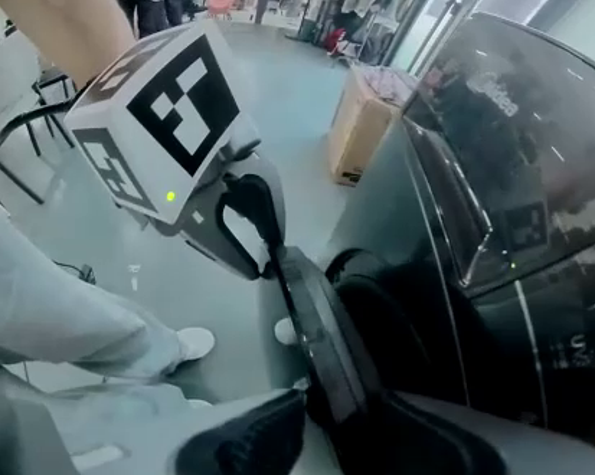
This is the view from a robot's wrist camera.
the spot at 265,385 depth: 625 mm.
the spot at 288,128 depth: 1445 mm.
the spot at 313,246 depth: 957 mm.
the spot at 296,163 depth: 1257 mm.
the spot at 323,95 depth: 1859 mm.
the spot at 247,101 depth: 1584 mm.
